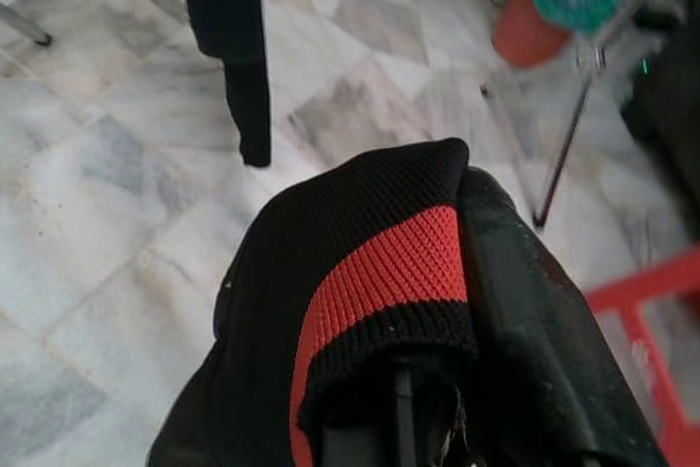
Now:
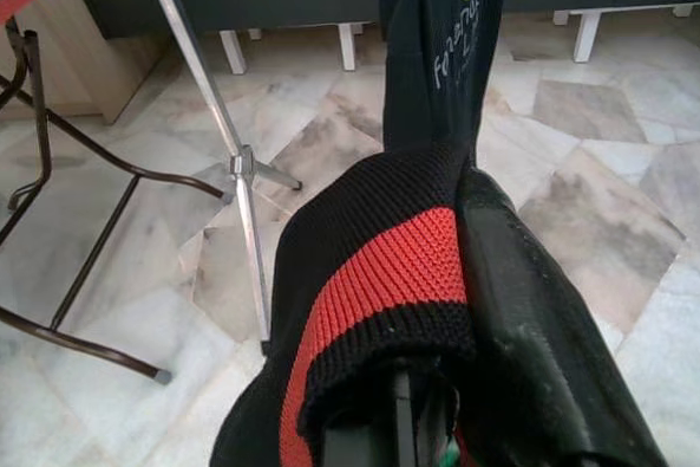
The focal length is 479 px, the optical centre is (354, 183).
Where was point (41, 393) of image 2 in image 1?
out of view
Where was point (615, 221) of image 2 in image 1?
[386, 129]
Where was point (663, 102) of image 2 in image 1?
[449, 32]
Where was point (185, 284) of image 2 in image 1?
out of view
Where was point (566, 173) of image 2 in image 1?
[352, 79]
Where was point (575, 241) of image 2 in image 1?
[347, 143]
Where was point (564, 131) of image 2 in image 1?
[359, 40]
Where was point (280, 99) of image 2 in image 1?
out of view
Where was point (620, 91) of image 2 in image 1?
[416, 15]
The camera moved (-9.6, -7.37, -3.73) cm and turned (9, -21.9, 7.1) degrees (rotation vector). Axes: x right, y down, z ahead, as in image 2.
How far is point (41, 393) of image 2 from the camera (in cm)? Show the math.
Match in image 1: out of view, so can't triangulate
Depth ≈ 92.4 cm
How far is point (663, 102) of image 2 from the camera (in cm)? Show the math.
Match in image 1: (449, 32)
Lens distortion: small
With the camera's turn undone = (449, 32) rotated by (-9, 21.9, -7.1) degrees = (638, 71)
Disparity in y = 71 - 102 = -31 px
Pixels from centre = 71 - 183 = -112 px
Depth = (focal length × move down - pixels from centre × move ahead) / disparity = (479 × (-7.37) - (-112) × (-3.73)) / (-31) = (-3530.23 - 417.76) / (-31) = -3947.99 / (-31) = 127.4 cm
